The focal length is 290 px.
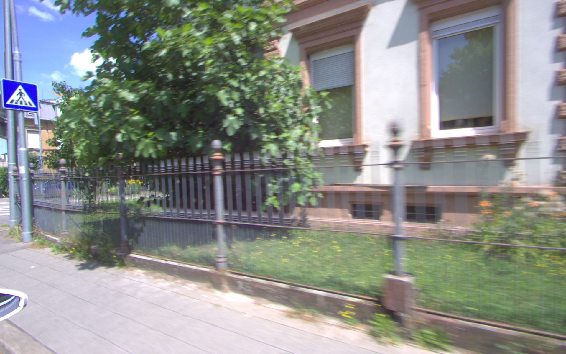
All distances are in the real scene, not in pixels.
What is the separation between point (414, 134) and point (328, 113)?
180 centimetres

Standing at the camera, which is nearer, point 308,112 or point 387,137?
point 387,137

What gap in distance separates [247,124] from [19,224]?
7.41 m

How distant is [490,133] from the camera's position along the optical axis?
15.9 ft

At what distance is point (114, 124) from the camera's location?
362cm

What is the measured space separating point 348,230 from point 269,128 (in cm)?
262

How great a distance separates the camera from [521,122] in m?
4.46

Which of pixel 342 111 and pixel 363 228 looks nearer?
pixel 363 228

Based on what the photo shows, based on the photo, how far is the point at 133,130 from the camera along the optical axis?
12.2ft

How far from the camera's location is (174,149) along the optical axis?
4.26 metres

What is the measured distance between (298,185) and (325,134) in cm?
227

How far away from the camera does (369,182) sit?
5.65 metres

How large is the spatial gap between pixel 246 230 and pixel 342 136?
9.34 feet

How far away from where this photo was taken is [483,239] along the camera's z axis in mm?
4257

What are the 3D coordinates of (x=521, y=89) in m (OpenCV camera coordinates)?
(3.64, -1.36, 4.43)

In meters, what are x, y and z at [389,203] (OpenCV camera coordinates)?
(2.03, 0.40, 5.51)

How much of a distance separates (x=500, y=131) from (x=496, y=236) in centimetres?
178

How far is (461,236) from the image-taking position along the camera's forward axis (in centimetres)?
494

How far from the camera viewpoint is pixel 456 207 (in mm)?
4930

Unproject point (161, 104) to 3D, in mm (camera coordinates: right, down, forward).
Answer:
(-1660, -1013, 3932)

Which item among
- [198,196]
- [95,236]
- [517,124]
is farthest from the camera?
[198,196]

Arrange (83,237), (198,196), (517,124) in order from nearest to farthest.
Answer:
1. (517,124)
2. (83,237)
3. (198,196)

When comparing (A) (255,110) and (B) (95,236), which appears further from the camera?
(B) (95,236)
